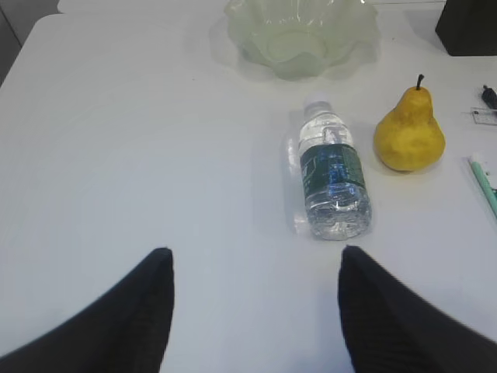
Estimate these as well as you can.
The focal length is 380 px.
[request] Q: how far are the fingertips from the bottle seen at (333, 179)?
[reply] 25.1 centimetres, roughly.
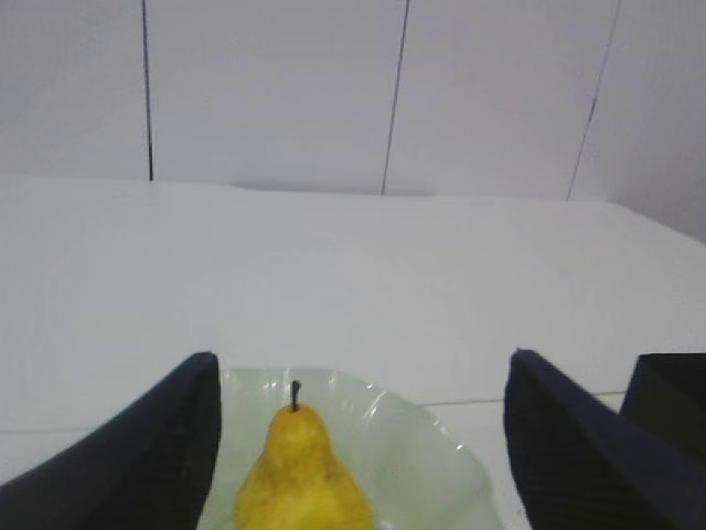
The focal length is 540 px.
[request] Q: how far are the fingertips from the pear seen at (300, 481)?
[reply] 17.0 centimetres, roughly.
